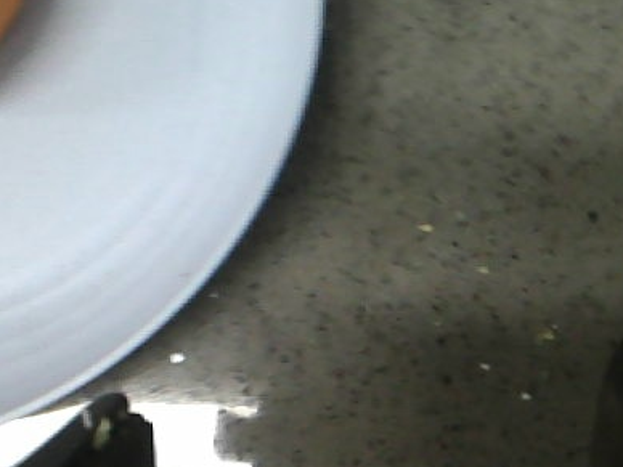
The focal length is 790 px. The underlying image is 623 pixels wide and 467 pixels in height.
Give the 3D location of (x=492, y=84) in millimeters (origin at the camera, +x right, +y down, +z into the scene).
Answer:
(53, -44, 229)

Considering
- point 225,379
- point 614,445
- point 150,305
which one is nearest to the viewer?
point 614,445

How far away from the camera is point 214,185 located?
217mm

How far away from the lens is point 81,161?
23.4 cm

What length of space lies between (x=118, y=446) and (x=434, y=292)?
0.437ft

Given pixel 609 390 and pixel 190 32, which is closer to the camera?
pixel 609 390

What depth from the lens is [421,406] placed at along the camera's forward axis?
8.59 inches

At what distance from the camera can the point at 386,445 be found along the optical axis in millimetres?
218

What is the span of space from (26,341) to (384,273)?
0.328ft

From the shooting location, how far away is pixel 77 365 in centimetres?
20.2

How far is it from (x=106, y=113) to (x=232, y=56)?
41mm

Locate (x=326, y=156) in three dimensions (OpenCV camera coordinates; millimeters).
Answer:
(4, -23, 231)

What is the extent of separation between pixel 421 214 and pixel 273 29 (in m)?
0.066

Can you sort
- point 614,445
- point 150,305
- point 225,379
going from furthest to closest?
point 225,379 > point 150,305 > point 614,445

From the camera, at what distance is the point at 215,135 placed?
224mm

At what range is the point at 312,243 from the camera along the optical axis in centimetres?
22.7

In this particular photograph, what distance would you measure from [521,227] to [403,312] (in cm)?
4.1

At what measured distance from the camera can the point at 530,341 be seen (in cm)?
21.8

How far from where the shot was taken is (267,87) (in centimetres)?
21.4

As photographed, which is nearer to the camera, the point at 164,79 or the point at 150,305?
the point at 150,305

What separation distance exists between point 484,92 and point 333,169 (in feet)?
0.163

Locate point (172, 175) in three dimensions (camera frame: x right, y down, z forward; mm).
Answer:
(-39, -16, 227)

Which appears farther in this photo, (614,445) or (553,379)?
(553,379)
